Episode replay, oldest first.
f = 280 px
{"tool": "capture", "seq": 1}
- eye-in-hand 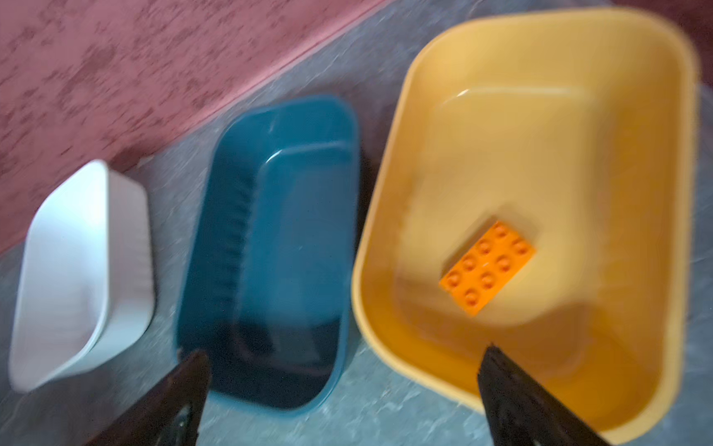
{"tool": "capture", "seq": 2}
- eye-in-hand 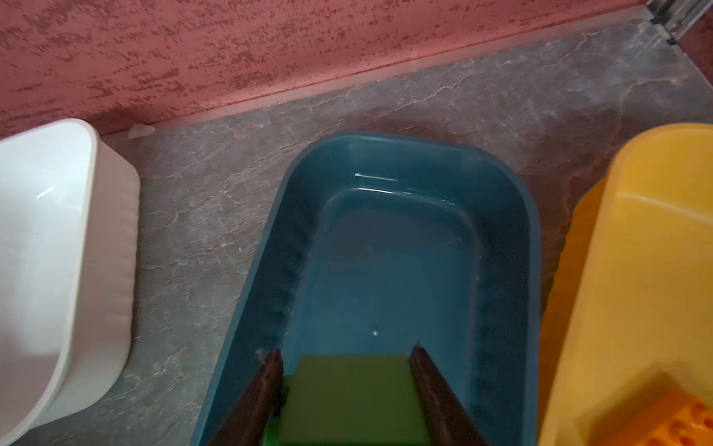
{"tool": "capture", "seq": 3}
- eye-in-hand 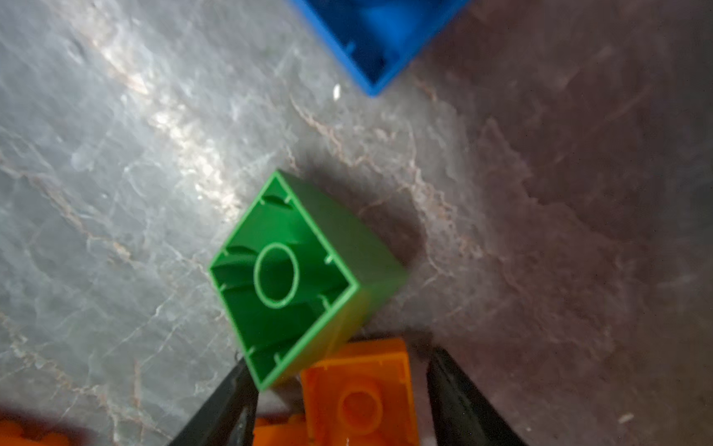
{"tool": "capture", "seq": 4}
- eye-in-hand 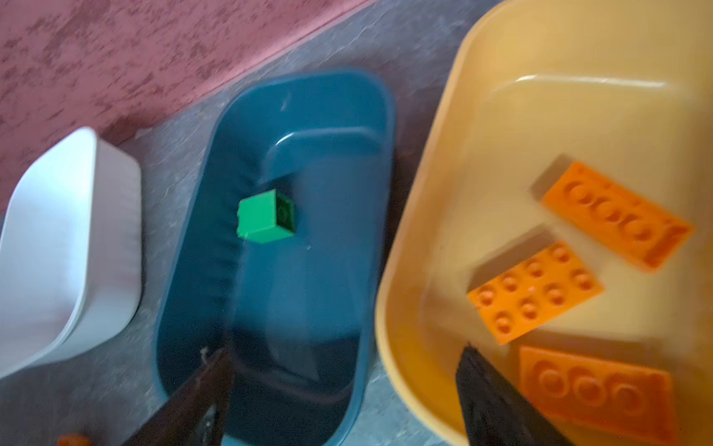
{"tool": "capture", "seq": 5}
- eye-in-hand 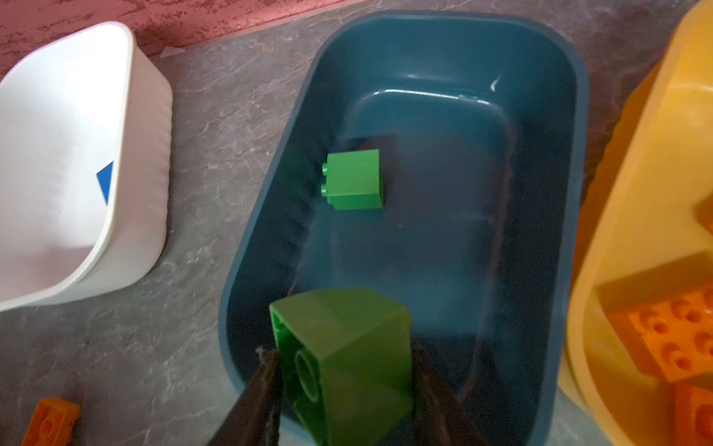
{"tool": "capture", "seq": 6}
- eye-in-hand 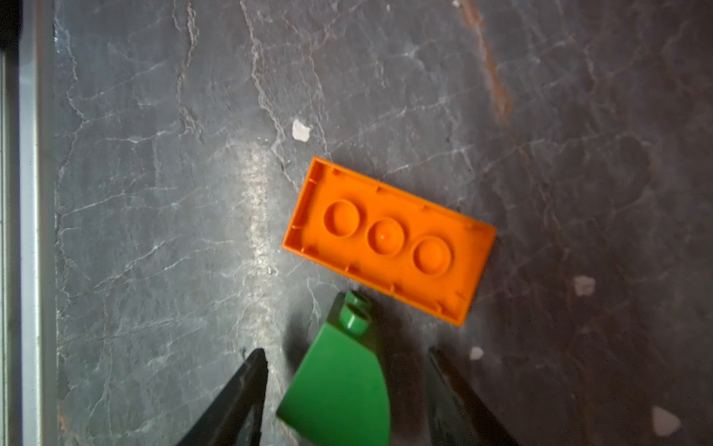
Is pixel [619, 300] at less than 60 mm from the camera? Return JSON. {"result": false}
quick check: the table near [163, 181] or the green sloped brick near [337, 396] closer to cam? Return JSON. {"result": "green sloped brick"}
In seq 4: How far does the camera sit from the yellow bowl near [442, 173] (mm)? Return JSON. {"result_mm": 194}
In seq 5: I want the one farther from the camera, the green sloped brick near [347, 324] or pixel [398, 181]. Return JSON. {"result": "pixel [398, 181]"}
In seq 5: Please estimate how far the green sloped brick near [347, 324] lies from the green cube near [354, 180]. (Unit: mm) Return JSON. {"result_mm": 131}
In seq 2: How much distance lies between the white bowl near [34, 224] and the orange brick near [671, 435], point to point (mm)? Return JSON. {"result_mm": 545}
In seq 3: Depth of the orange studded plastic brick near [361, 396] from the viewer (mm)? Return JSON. {"result_mm": 87}
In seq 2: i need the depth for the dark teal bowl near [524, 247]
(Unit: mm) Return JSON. {"result_mm": 169}
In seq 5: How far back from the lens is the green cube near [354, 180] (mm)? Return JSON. {"result_mm": 196}
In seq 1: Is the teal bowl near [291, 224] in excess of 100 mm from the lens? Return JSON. {"result": true}
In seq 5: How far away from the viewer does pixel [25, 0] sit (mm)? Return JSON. {"result_mm": 271}
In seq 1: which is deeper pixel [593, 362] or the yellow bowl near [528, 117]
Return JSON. {"result": "yellow bowl near [528, 117]"}
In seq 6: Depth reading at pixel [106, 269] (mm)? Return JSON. {"result_mm": 114}
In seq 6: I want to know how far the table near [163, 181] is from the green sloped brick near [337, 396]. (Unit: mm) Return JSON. {"result_mm": 103}
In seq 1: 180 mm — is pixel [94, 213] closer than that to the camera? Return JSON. {"result": false}
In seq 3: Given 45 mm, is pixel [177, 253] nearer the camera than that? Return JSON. {"result": false}
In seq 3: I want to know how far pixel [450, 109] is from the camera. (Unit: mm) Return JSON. {"result_mm": 70}
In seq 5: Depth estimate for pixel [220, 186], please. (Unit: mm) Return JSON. {"result_mm": 256}
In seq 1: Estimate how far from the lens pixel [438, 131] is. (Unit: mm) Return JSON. {"result_mm": 267}
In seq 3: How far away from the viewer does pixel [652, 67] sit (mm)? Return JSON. {"result_mm": 70}
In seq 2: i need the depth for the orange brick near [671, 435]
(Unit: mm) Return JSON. {"result_mm": 167}
